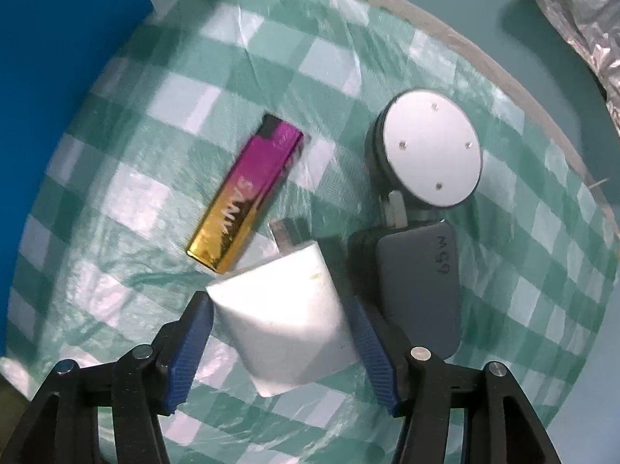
[request] Find the distance between the lighter and the camera. I need it in inches. Answer in JSON.
[reply] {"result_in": 5.0}
[request] How long is it, the lighter (inches)? Answer in JSON.
[reply] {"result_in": 3.1}
[request] How wide is the lighter, so I know how far to open the claw (inches)? Answer in JSON.
[reply] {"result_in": 0.9}
[request] Estimate the distance that separates the white plastic charger block at (288, 316) and the grey charger at (423, 284). I need it in inches. Answer in JSON.
[reply] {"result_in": 2.2}
